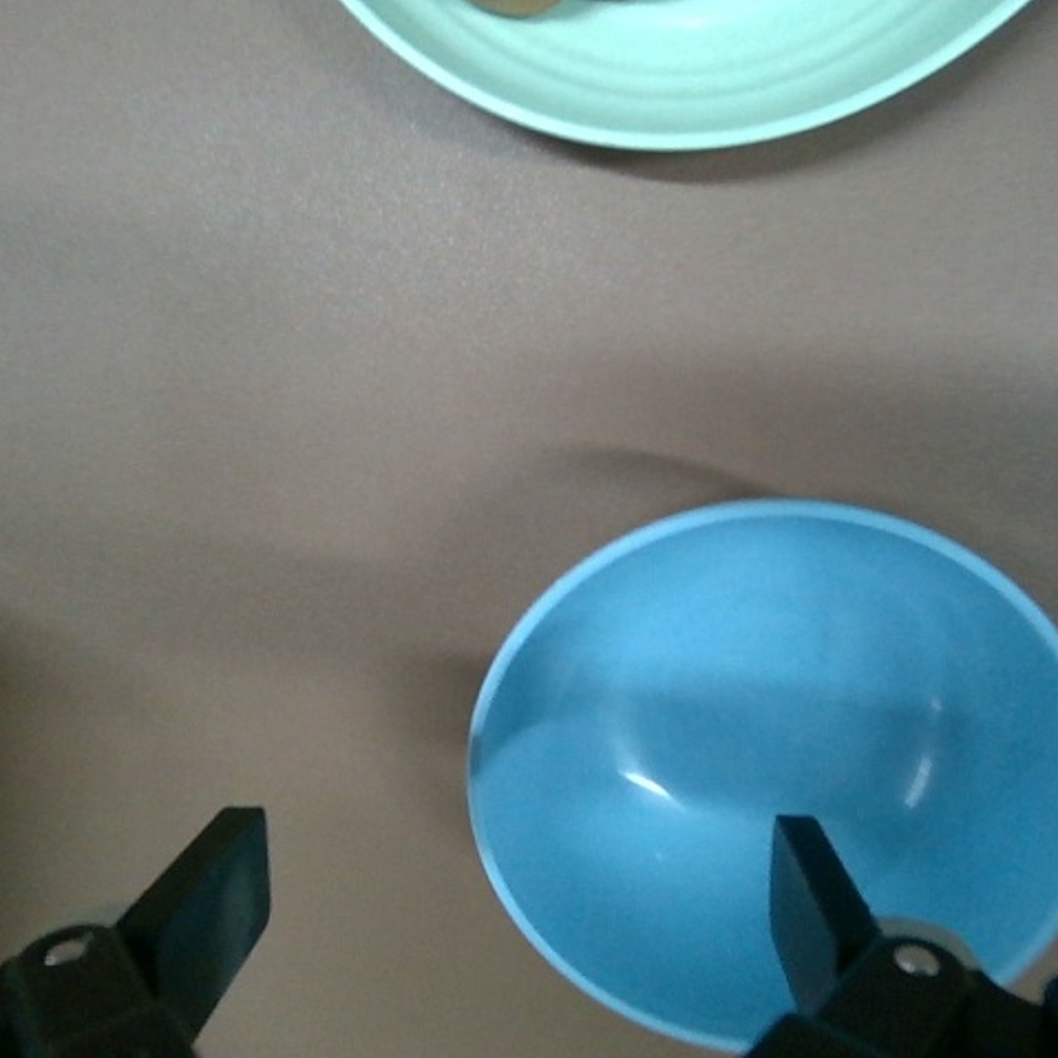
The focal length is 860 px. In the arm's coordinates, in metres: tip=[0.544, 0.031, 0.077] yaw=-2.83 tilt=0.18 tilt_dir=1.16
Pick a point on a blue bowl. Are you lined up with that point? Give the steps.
Blue bowl: at (741, 665)
Spot straight below the gripper: (563, 721)
Offset right in the image ≈ 0.046 m
Offset up in the image ≈ 0.012 m
Image right, in the arm's axes = (cos(yaw), sin(yaw)) = (cos(-2.83), sin(-2.83)) = (-0.952, -0.307)
Image up, in the arm's axes = (-sin(yaw), cos(yaw)) = (0.307, -0.952)
Move = offset right × image right + offset up × image up = 0.046 × (-0.952, -0.307) + 0.012 × (0.307, -0.952) = (-0.040, -0.026) m
Goal = tip + move = (0.544, 0.031) + (-0.040, -0.026) = (0.504, 0.005) m
Length of the move = √((-0.040)² + (-0.026)²) = 0.048 m
Lined up (within 0.02 m)? 0.048 ≥ 0.02, so no
